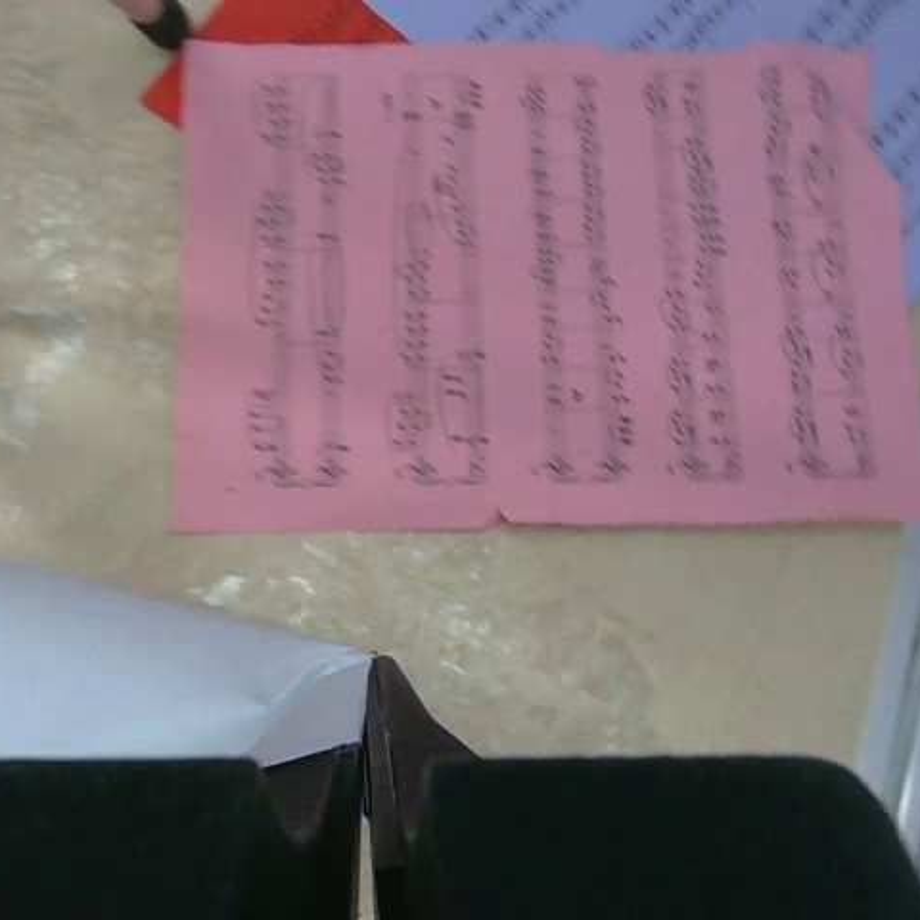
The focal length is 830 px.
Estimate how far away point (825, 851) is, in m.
0.03
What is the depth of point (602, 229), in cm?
34.4
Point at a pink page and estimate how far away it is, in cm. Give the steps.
Position in the image: (545, 317)
Edges: (184, 287), (901, 287)
Size in pixels = 901 - 184 = 717 px
Physical size ≈ 29.4 cm
Depth = focal length · physical size / size in pixels = 830 · 29.4 / 717 = 34.0 cm
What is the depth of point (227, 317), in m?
0.33
